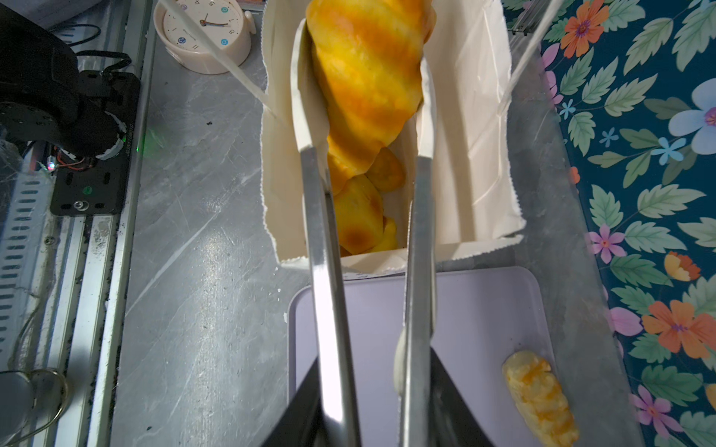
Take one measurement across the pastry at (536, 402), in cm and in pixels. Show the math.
Real size ~ 6.2 cm
Edges: (519, 411), (562, 390)
Size in the image = sqrt((562 - 519)**2 + (411 - 390)**2) = 48 px
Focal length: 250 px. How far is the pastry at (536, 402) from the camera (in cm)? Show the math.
Distance from the camera = focal length * real size / size in the image = 250 * 6.2 / 48 = 32.3 cm
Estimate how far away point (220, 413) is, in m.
0.30
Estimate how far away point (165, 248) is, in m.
0.33
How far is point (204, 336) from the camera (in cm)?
31.8
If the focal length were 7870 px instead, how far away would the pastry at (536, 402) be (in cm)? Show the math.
Distance from the camera = focal length * real size / size in the image = 7870 * 6.2 / 48 = 1016.5 cm
